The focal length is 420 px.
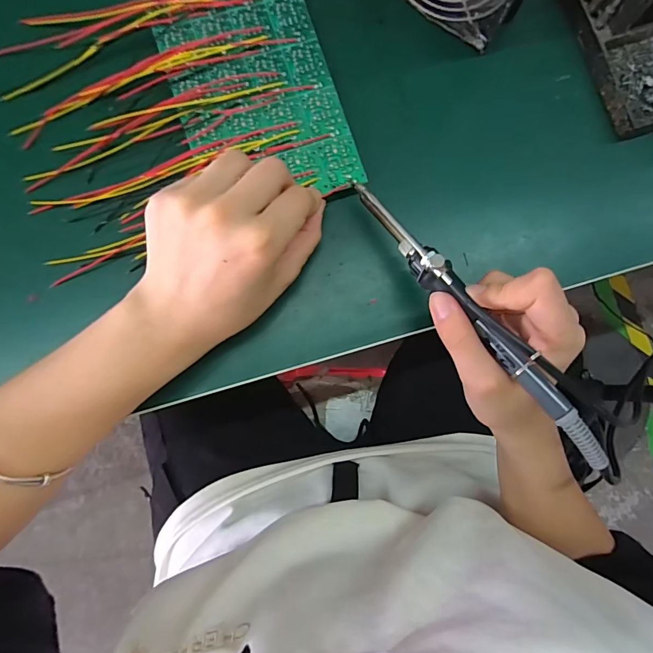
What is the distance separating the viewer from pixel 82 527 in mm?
1001

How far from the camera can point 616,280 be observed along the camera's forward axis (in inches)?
41.61

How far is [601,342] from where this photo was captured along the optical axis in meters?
1.031

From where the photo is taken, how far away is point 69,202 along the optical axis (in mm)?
282

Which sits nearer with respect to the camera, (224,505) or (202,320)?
(202,320)

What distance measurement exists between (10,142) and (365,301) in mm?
252

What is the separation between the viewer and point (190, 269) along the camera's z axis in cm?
21.7

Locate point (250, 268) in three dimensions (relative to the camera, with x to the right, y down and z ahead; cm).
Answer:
(-3.7, -2.9, 21.1)

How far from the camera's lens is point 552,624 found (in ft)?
0.639

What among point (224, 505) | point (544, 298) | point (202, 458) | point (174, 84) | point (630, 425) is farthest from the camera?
point (630, 425)

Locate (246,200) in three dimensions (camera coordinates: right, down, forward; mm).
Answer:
(-38, -62, 206)

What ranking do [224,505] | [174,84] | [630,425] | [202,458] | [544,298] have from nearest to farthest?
[544,298] → [174,84] → [224,505] → [202,458] → [630,425]

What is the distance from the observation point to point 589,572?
25.7 cm

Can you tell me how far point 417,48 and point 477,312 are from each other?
21.0cm

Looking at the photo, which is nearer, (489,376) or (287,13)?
(489,376)

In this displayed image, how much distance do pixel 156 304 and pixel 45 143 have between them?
0.487ft

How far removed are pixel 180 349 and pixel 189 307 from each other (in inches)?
0.98

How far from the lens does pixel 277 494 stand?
405mm

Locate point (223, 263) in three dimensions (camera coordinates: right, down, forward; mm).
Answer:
(-49, -31, 207)

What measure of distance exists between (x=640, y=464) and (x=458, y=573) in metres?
1.031

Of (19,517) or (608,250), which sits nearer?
(19,517)

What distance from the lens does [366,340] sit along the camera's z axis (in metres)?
0.279

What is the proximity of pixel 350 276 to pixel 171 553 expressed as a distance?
0.335 metres
